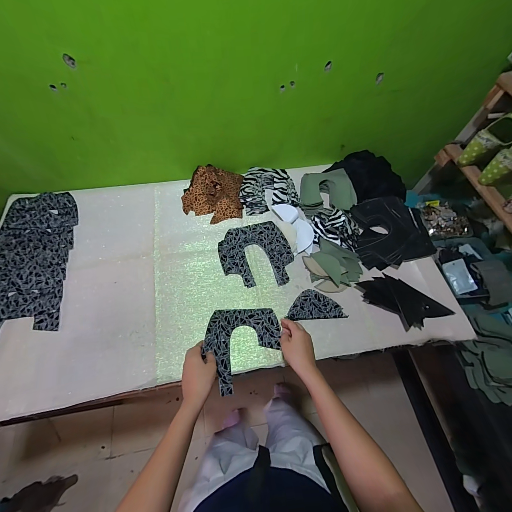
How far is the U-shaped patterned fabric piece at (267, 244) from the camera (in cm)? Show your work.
Endpoints: (218, 254), (293, 254)
Actual span ≈ 20.8 cm
Apparent span = 293 - 218 = 75 px
Focal length ≈ 240 px
Distance = focal length * actual span / apparent span = 240 * 20.8 / 75 = 66.6 cm
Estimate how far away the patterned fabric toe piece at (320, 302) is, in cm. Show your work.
Endpoints: (285, 316), (345, 313)
Actual span ≈ 15.1 cm
Apparent span = sqrt((345 - 285)^2 + (316 - 313)^2) = 60 px
Distance = focal length * actual span / apparent span = 240 * 15.1 / 60 = 60.4 cm
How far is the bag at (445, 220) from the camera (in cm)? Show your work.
Endpoints: (418, 206), (472, 234)
Actual span ≈ 21.4 cm
Apparent span = sqrt((472 - 418)^2 + (234 - 206)^2) = 61 px
Distance = focal length * actual span / apparent span = 240 * 21.4 / 61 = 84.2 cm
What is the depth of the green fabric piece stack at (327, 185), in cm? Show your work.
Endpoints: (299, 203), (356, 194)
Actual span ≈ 17.9 cm
Apparent span = sqrt((356 - 299)^2 + (203 - 194)^2) = 58 px
Distance = focal length * actual span / apparent span = 240 * 17.9 / 58 = 74.1 cm
